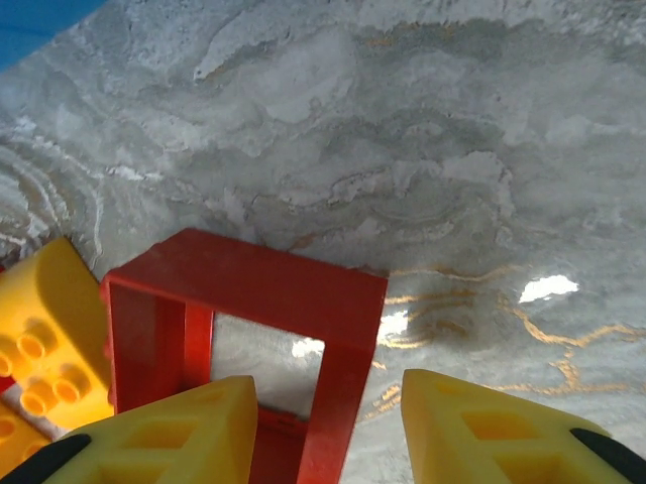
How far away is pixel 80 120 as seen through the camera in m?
0.106

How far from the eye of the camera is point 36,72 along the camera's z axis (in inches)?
4.08

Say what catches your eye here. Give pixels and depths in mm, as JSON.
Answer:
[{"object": "orange brick", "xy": [44, 333], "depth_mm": 110}, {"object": "marbled table", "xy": [424, 121], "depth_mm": 86}]

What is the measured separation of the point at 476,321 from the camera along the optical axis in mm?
100

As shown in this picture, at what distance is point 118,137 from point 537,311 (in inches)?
4.59

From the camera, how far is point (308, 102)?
0.296 ft

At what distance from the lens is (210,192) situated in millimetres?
104

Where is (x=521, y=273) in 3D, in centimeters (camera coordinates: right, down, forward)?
(4.7, 0.7, 9.3)

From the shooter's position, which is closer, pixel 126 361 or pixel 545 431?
pixel 545 431

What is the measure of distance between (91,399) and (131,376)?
2.9cm

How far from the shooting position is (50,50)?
0.330ft

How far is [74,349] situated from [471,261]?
4.36 inches

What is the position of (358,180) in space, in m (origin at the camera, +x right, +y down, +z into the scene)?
(0.008, -0.015, 0.094)

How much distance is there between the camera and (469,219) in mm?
91

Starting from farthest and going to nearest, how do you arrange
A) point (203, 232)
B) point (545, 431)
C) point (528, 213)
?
point (203, 232) → point (528, 213) → point (545, 431)

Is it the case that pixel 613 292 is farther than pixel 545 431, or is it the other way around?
pixel 613 292

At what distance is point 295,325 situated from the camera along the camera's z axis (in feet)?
0.253

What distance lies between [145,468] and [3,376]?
12.8 centimetres
